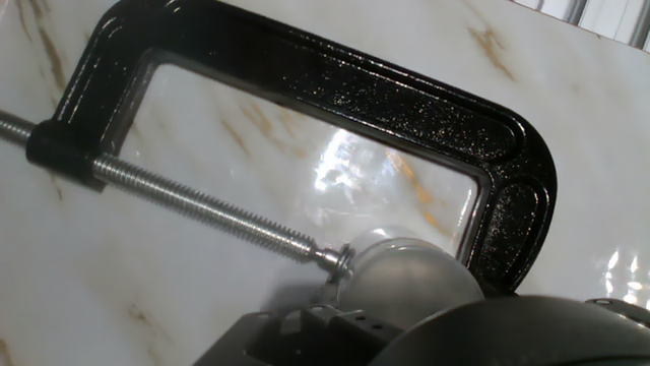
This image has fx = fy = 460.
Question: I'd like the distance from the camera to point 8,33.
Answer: 11.5 in

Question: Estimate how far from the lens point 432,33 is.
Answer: 11.7 in

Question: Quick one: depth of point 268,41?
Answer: 11.0 in

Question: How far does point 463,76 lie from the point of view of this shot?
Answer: 11.6 in

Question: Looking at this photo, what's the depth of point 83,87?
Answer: 10.6 in

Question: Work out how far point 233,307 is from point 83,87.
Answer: 6.2 in

